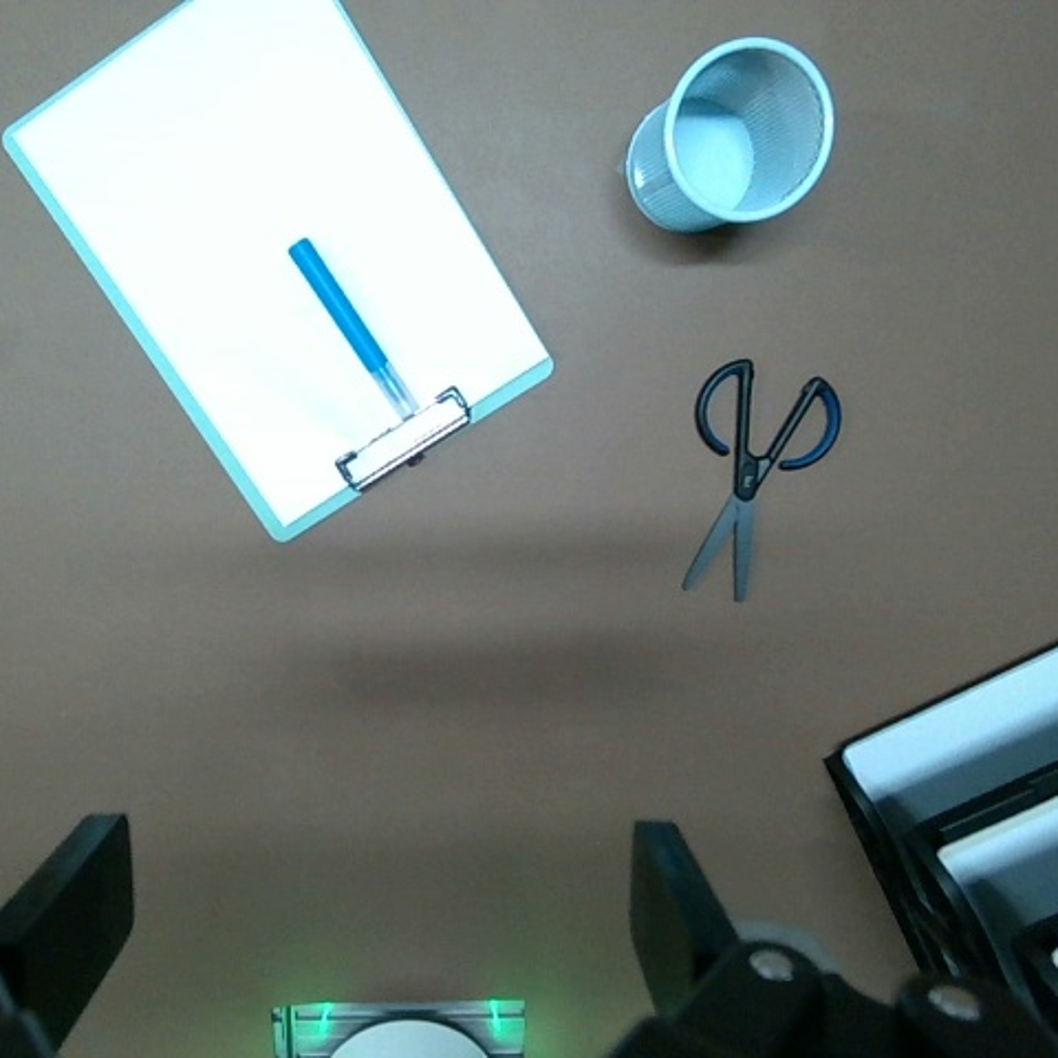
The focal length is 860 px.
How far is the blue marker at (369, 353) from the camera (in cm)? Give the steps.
Physical size ≈ 12.9 cm
Opposite edges: (296, 242), (411, 415)
Apparent size = √((411 − 296)² + (415 − 242)²) = 208 px
Distance from the camera = focal length × physical size ÷ apparent size = 860 × 12.9 ÷ 208 = 53.3 cm
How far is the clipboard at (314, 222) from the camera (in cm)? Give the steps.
Physical size ≈ 22.1 cm
Opposite edges: (138, 340), (426, 148)
Apparent size = √((426 − 138)² + (340 − 148)²) = 346 px
Distance from the camera = focal length × physical size ÷ apparent size = 860 × 22.1 ÷ 346 = 54.9 cm
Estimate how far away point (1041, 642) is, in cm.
60.3
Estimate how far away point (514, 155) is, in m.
0.534
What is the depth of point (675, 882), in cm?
12.5
